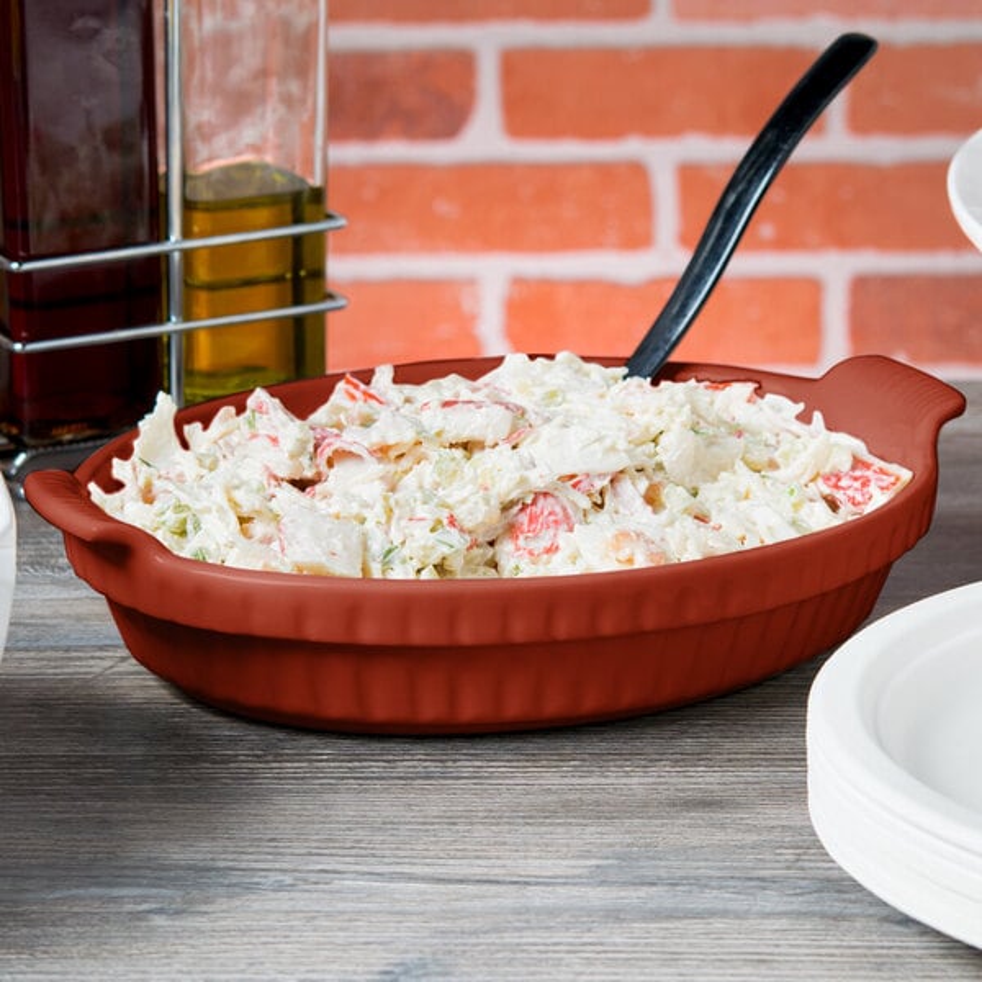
The distance between the lens and the black spoon is 1181mm.
In this image, the depth of the terracotta baking dish at (509, 617) is roughly 910mm.
Going straight from the imitation crab piece at (861, 485) to the terracotta baking dish at (509, 617) covers 165mm.
Of the two, the creamy salad and the point at (364, 115), the one nearest the camera is the creamy salad.
In this image, the depth of the imitation crab piece at (861, 485) is roughly 1011mm.
